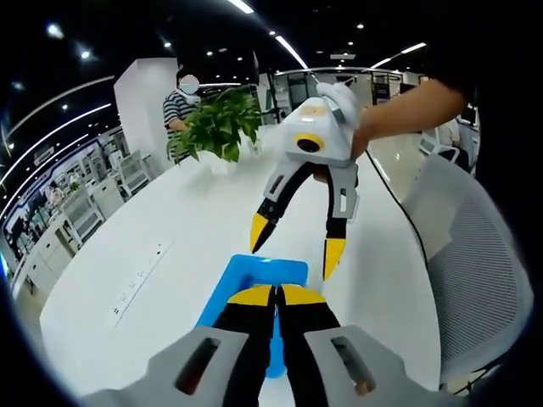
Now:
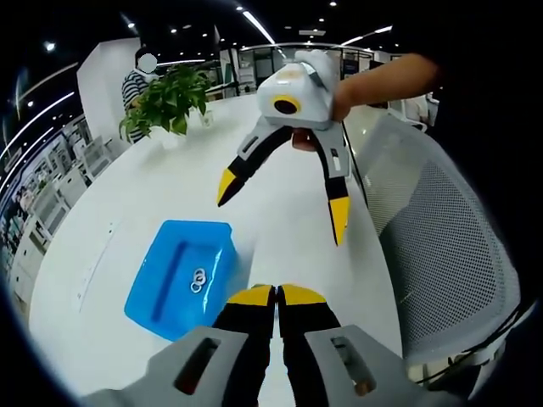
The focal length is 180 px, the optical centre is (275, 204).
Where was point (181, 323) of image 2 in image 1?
hidden
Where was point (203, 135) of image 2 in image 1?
[251, 163]
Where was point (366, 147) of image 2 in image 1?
[417, 181]
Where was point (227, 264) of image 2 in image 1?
hidden
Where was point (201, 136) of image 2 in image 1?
[249, 163]
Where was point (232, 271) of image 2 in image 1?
hidden
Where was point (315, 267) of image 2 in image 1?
[376, 296]
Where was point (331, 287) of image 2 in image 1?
[389, 313]
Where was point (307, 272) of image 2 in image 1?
[370, 301]
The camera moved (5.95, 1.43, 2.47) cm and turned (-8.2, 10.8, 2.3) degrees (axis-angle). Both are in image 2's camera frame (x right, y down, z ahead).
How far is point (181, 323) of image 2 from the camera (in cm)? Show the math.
In image 1: hidden, so can't triangulate
Depth ≈ 17.6 cm
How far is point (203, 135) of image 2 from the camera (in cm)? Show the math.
In image 1: (251, 163)
Lens distortion: too large to triangulate
Depth ≈ 69.8 cm
